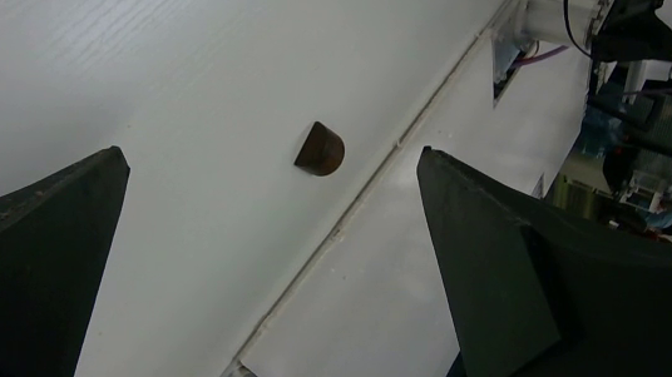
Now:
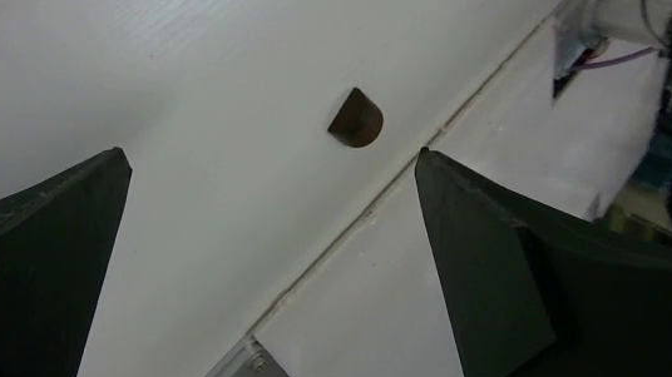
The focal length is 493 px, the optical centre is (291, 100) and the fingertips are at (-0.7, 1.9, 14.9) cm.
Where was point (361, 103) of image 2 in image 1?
[324, 135]
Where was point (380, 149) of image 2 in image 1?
[342, 173]
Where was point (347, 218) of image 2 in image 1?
[317, 239]
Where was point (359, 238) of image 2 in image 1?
[329, 256]
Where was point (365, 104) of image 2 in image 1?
[327, 136]
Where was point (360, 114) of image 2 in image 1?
[323, 146]
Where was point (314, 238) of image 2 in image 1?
[288, 262]
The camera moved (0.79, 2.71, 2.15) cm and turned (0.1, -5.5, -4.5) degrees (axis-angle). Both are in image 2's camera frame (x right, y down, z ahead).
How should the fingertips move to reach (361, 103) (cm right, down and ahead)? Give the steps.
In image 1: (324, 135)
Lens distortion: small
Without the rotation = (324, 135) rotated by (-0.1, 5.5, 4.5) degrees = (369, 141)
Parallax in y = 141 − 103 = 38 px
Pixels from centre = 141 − 100 = 41 px
Depth = (focal length × move down − pixels from centre × move ahead) / parallax = (493 × 2.71 − 41 × 2.15) / 38 = (1336.03 − 88.15) / 38 = 1247.88 / 38 = 32.8 cm
Right of the camera = (x − centre x) × depth / focal length = (361 − 291) × 32.8 / 493 = 4.7 cm
Down from the camera = (y − centre y) × depth / focal length = (103 − 100) × 32.8 / 493 = 0.2 cm
From the fingertips = (right, down, depth) − fingertips = (4.7, 0.2, 32.8) − (-0.7, 1.9, 14.9) = (5.4, -1.7, 17.9) cm
Between the fingers? no
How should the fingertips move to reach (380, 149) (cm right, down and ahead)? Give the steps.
In image 1: (342, 173)
Lens distortion: small
Without the rotation = (342, 173) rotated by (-0.1, 5.5, 4.5) degrees = (384, 181)
Parallax in y = 181 − 149 = 32 px
Pixels from centre = 181 − 100 = 81 px
Depth = (focal length × move down − pixels from centre × move ahead) / parallax = (493 × 2.71 − 81 × 2.15) / 32 = (1336.03 − 174.15) / 32 = 1161.88 / 32 = 36.3 cm
Right of the camera = (x − centre x) × depth / focal length = (380 − 291) × 36.3 / 493 = 6.6 cm
Down from the camera = (y − centre y) × depth / focal length = (149 − 100) × 36.3 / 493 = 3.6 cm
From the fingertips = (right, down, depth) − fingertips = (6.6, 3.6, 36.3) − (-0.7, 1.9, 14.9) = (7.3, 1.7, 21.4) cm
Between the fingers? no
